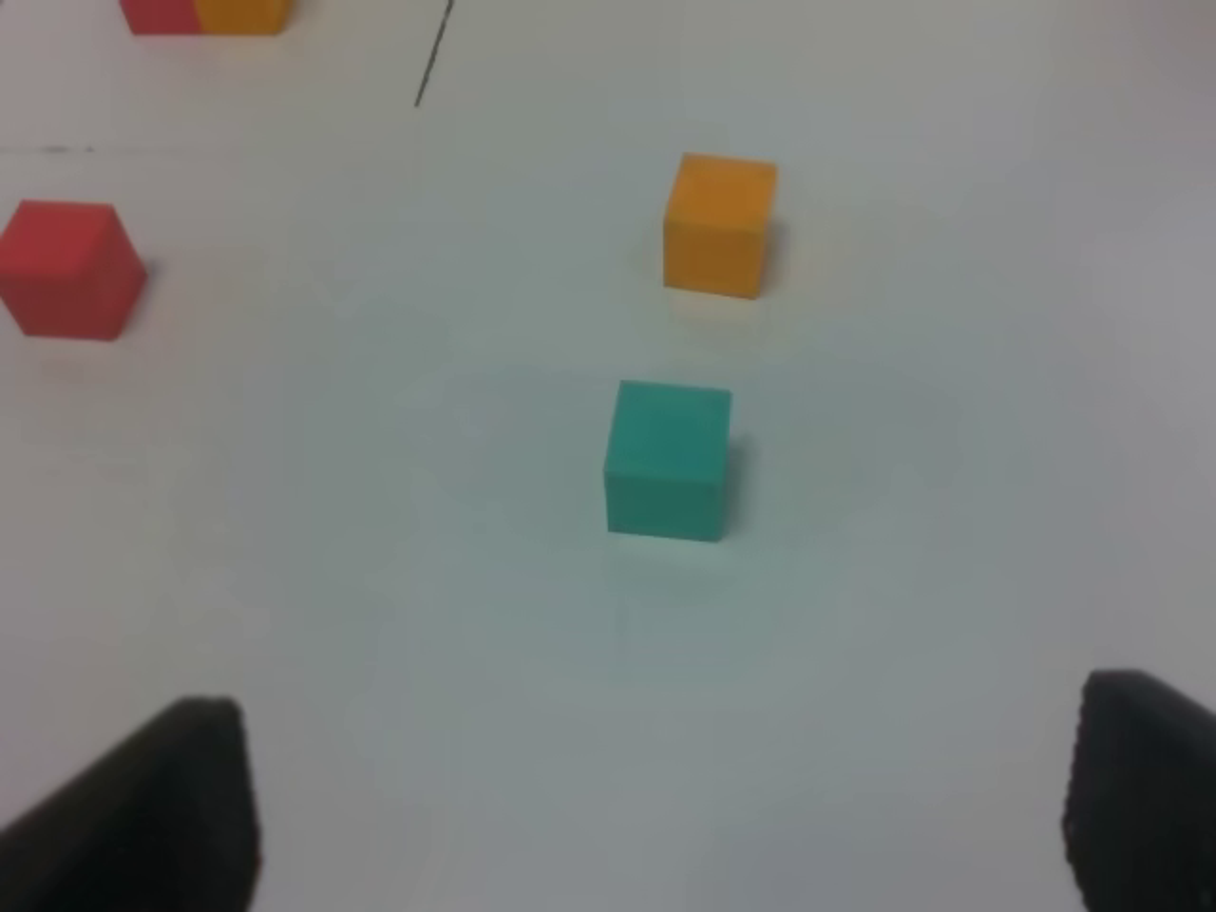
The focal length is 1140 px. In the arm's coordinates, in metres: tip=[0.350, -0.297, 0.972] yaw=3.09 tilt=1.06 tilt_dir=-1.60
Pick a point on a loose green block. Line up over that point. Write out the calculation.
Loose green block: pixel (667, 462)
Spot straight below the gripper: below the image
Gap right in the image ≈ 0.007 m
Gap up in the image ≈ 0.191 m
Image right, in the arm's axes = (cos(yaw), sin(yaw)) = (cos(3.09), sin(3.09)) = (-0.999, 0.052)
Image up, in the arm's axes = (-sin(yaw), cos(yaw)) = (-0.052, -0.999)
Move = gap right × image right + gap up × image up = 0.007 × (-0.999, 0.052) + 0.191 × (-0.052, -0.999) = (-0.017, -0.190) m
Target = tip + move = (0.350, -0.297) + (-0.017, -0.190) = (0.333, -0.487) m
Distance to move = √((-0.017)² + (-0.190)²) = 0.191 m
Lined up before moving (within 0.02 m)? 0.191 ≥ 0.02, so no
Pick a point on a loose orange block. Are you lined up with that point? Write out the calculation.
Loose orange block: pixel (721, 223)
Spot straight below the gripper: below the image
Gap right in the image ≈ 0.033 m
Gap up in the image ≈ 0.308 m
Image right, in the arm's axes = (cos(yaw), sin(yaw)) = (cos(3.09), sin(3.09)) = (-0.999, 0.052)
Image up, in the arm's axes = (-sin(yaw), cos(yaw)) = (-0.052, -0.999)
Move = gap right × image right + gap up × image up = 0.033 × (-0.999, 0.052) + 0.308 × (-0.052, -0.999) = (-0.049, -0.306) m
Target = tip + move = (0.350, -0.297) + (-0.049, -0.306) = (0.301, -0.603) m
Distance to move = √((-0.049)² + (-0.306)²) = 0.310 m
Lined up (within 0.02 m)? 0.310 ≥ 0.02, so no
